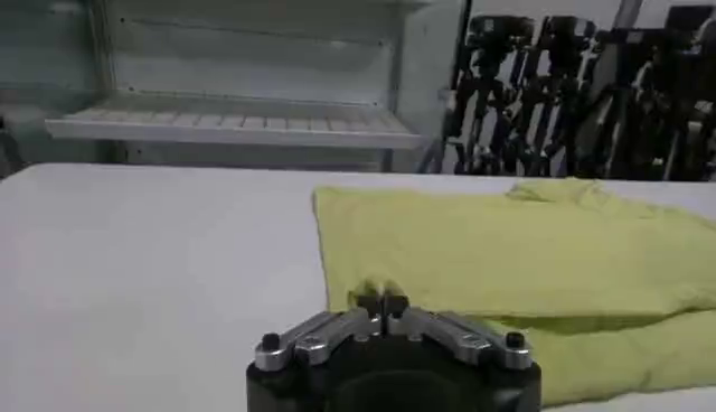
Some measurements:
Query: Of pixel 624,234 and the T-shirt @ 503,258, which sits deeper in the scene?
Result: pixel 624,234
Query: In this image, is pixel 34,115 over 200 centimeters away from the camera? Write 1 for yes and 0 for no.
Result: 0
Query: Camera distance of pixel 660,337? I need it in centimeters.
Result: 27.3 centimeters
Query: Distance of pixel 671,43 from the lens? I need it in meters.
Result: 1.140 meters
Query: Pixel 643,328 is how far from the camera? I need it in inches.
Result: 11.2 inches
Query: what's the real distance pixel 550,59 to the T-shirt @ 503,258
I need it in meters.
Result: 1.116 meters
